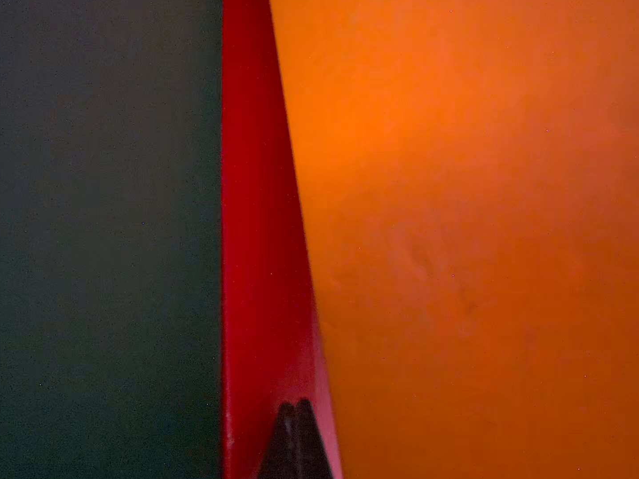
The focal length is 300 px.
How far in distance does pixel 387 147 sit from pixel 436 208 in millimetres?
16

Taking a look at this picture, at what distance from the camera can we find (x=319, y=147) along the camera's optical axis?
0.076 m

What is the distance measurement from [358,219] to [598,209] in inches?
1.62

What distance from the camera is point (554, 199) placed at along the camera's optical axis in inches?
2.13

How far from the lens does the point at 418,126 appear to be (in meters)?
0.064

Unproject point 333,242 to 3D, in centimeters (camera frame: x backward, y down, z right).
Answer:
(-7.5, 0.1, 0.3)

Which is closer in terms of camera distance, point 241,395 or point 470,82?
point 470,82

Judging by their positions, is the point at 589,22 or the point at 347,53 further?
the point at 347,53

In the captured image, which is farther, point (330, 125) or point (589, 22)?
point (330, 125)

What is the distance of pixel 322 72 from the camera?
2.95 inches

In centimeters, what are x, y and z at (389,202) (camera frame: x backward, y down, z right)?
(-6.7, -0.8, 1.5)

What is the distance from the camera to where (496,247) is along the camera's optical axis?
0.058 metres

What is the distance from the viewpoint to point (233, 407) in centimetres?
7.9

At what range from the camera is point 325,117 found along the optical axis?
0.246 ft

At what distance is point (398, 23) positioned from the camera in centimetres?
6.5

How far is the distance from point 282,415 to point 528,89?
89 millimetres

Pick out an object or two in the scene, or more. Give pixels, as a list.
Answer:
- red strip (257, 257)
